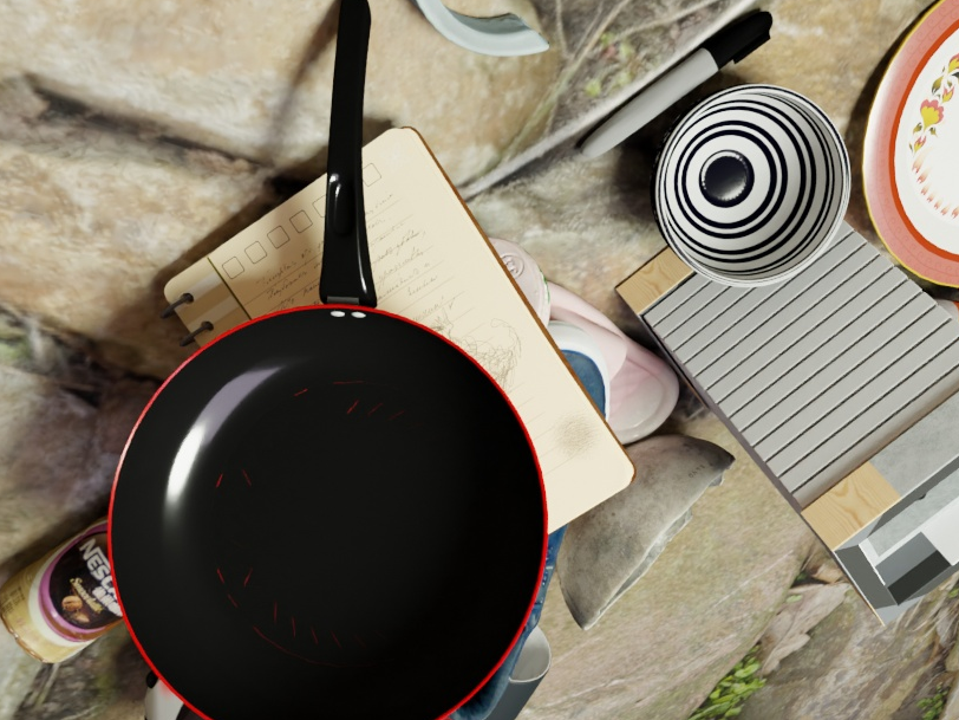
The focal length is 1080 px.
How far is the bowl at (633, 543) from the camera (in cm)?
84.3
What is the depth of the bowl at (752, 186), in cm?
67.5
